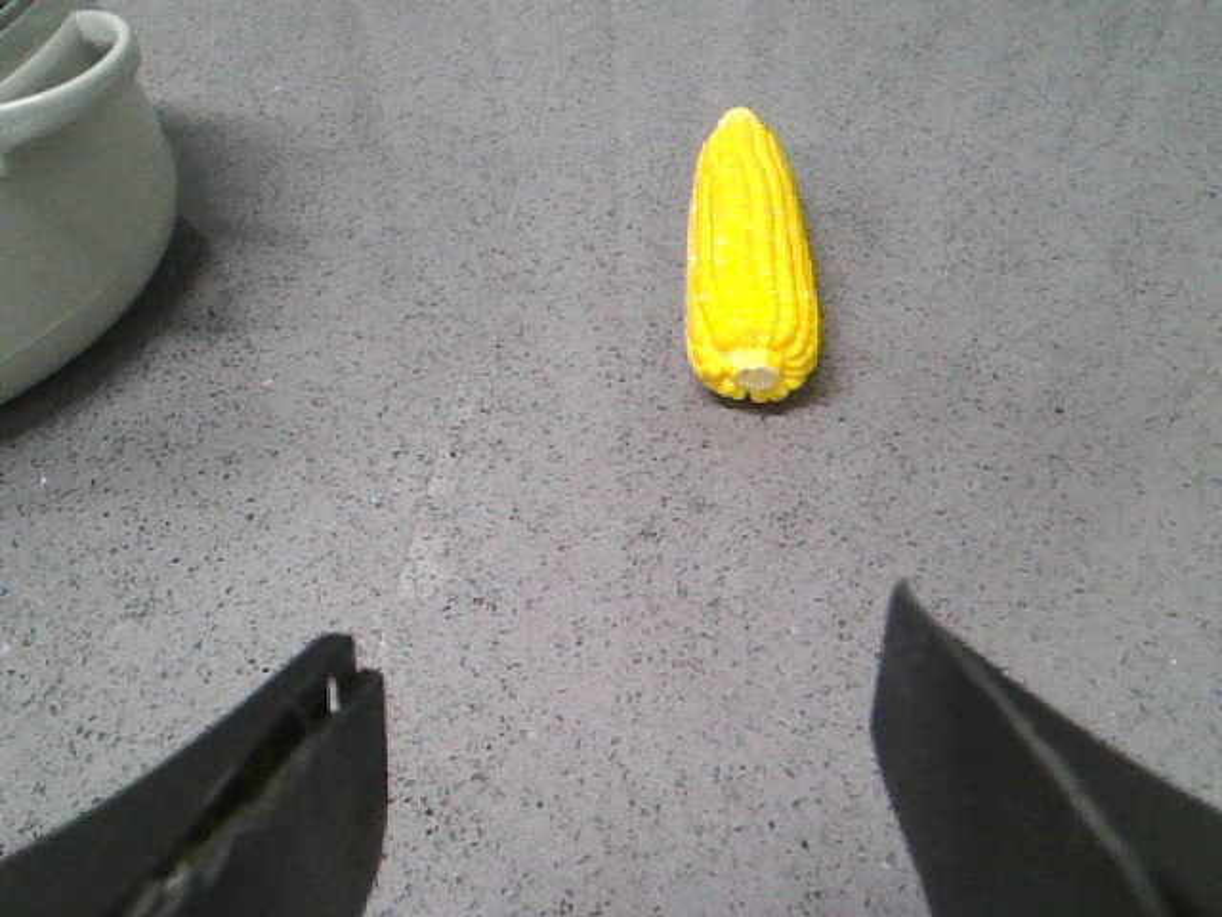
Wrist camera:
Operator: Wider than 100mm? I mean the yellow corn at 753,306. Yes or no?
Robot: no
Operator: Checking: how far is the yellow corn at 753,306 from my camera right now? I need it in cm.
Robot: 35.1cm
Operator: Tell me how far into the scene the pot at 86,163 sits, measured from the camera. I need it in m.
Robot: 0.349m
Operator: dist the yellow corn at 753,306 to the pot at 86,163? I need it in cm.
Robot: 25.1cm
